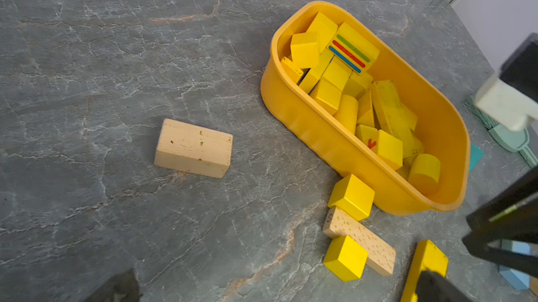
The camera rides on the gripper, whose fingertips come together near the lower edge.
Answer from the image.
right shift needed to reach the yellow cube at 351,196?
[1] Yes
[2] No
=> 1
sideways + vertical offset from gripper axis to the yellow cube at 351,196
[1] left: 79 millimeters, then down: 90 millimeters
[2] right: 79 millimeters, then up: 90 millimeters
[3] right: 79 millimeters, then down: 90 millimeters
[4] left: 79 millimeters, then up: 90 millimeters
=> 3
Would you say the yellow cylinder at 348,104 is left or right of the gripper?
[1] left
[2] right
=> 2
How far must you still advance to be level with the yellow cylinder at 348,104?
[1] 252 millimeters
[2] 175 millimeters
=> 1
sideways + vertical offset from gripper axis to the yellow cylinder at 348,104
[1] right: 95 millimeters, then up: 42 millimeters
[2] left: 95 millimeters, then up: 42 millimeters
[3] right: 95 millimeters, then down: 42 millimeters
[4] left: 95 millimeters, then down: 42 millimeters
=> 3
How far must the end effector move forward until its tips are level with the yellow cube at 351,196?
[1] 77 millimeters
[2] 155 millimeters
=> 2
